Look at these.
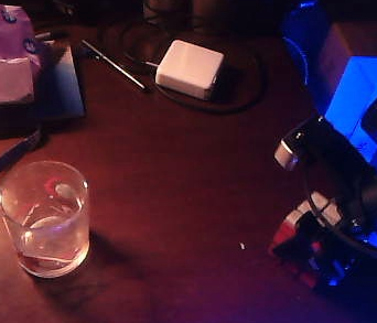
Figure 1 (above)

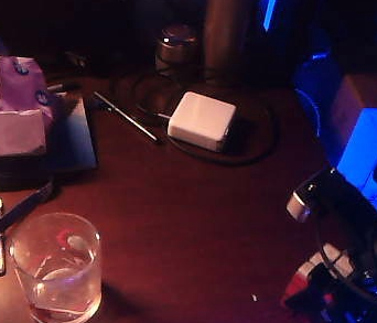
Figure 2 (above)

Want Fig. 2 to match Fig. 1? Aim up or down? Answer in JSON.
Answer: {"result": "down"}
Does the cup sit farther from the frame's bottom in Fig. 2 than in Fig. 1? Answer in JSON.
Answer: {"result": "no"}
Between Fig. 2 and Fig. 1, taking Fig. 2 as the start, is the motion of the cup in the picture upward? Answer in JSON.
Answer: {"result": "yes"}
